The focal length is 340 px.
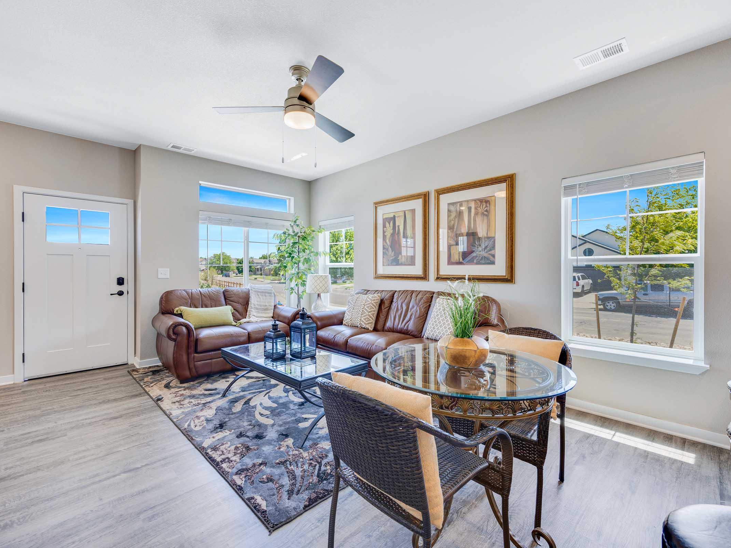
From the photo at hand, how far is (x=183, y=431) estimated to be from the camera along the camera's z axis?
2560 millimetres

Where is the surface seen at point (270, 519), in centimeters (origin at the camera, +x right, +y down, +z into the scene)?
(-47, 121, 167)

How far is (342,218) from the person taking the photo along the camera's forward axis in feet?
17.6

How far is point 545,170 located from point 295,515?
10.9 feet

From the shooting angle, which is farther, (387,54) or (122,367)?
(122,367)

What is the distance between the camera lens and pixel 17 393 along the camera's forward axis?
131 inches

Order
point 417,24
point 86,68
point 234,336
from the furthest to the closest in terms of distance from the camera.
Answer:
point 234,336
point 86,68
point 417,24

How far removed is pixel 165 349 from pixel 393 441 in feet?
12.1

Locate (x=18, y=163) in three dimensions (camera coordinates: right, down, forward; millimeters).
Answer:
(-3792, -1206, 3662)

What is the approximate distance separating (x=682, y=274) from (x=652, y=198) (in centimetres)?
63

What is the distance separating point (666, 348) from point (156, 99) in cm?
478

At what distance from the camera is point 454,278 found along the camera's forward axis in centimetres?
395

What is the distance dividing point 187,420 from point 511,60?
3.76m

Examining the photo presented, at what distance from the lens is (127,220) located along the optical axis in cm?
437

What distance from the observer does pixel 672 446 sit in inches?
94.0

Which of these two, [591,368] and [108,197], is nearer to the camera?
[591,368]

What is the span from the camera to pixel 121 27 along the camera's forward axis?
7.15 feet

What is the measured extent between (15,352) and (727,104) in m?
6.71

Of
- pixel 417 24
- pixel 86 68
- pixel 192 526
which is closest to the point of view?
pixel 192 526

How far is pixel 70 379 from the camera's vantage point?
3.79 m

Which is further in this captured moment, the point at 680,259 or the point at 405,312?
the point at 405,312

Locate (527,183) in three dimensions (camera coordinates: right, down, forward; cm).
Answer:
(157, -88, 332)

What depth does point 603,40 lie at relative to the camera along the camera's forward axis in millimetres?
2323
